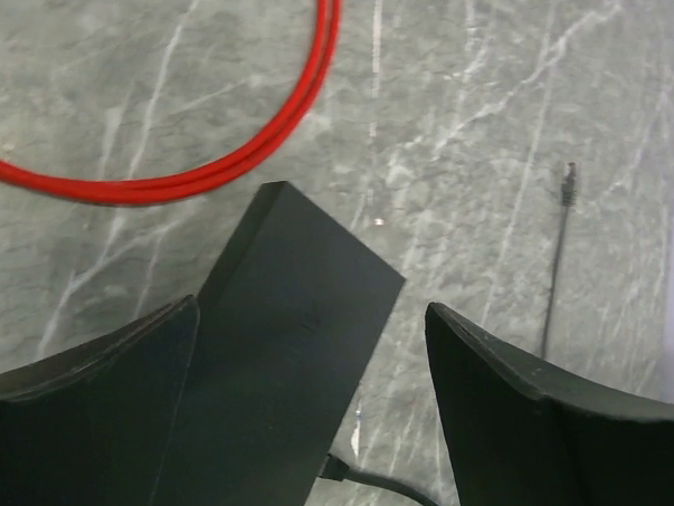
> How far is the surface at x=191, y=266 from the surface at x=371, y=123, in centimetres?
It comes to 14.0 centimetres.
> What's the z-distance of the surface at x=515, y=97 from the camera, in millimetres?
367 millimetres or so.
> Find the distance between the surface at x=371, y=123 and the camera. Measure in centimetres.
Depth: 27.0 centimetres.
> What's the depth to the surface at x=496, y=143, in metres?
About 0.354 metres.
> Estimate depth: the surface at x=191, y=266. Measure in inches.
Roughly 8.1 inches from the viewpoint.
